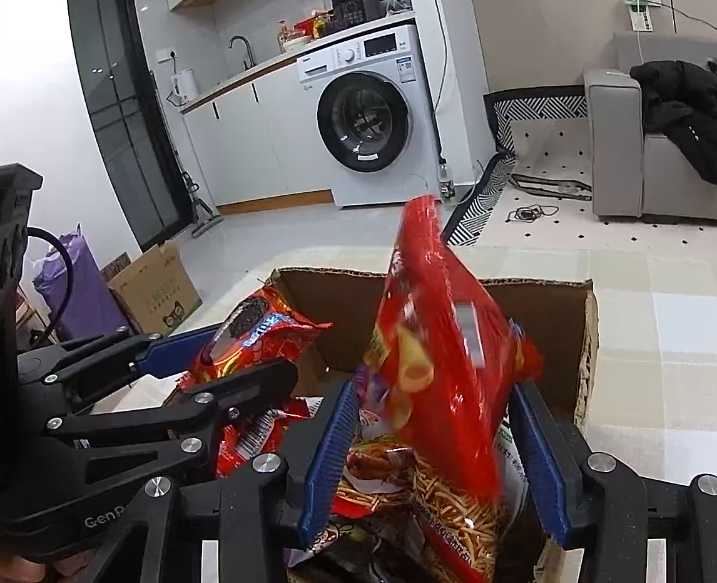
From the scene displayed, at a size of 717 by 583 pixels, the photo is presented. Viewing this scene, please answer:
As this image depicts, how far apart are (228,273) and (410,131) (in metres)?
1.065

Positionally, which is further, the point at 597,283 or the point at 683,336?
the point at 597,283

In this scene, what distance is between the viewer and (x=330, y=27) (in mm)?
1729

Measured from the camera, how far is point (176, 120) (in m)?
2.341

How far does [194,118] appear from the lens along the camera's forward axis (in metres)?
2.334

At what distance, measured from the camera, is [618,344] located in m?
0.241

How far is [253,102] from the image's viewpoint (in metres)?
2.002

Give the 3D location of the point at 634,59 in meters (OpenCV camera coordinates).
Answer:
(1.241, -1.134, 1.222)

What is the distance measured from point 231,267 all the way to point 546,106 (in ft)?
5.960

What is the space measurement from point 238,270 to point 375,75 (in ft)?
3.538

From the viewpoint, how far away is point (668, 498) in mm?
54

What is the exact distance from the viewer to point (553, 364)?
0.185m

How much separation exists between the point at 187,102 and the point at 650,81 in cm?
272.7

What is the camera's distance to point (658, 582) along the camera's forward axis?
10.4 centimetres

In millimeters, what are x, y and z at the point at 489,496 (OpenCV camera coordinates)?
(32, 53, 85)

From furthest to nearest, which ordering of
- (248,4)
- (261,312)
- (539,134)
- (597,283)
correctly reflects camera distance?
(248,4) → (539,134) → (597,283) → (261,312)

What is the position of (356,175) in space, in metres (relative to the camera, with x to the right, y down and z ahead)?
(-0.019, -0.568, 1.844)

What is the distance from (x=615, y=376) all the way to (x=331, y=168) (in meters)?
1.839

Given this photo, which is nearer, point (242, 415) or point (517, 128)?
point (242, 415)

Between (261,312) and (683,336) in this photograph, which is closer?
(261,312)

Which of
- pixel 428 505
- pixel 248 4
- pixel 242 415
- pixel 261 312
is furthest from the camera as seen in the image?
pixel 248 4

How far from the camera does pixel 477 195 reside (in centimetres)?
161.6

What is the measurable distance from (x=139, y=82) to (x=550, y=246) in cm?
271.2
